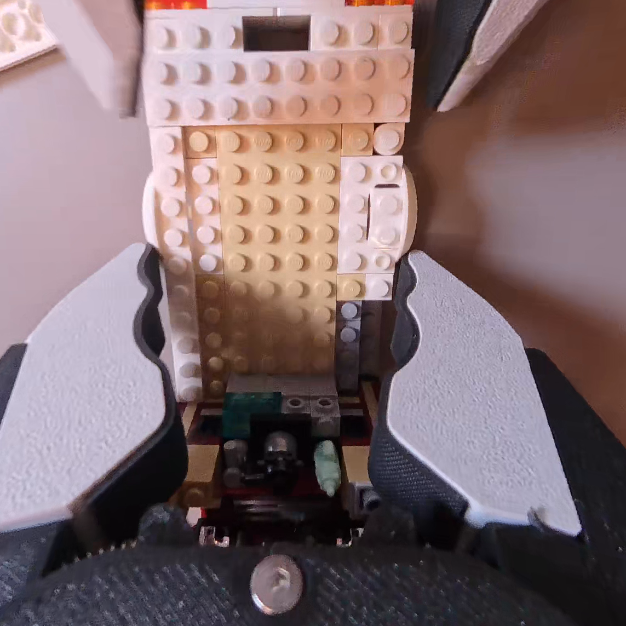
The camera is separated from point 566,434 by 7.7 centimeters.
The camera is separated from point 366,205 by 11.9 centimeters.
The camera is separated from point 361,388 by 14.1 centimeters.
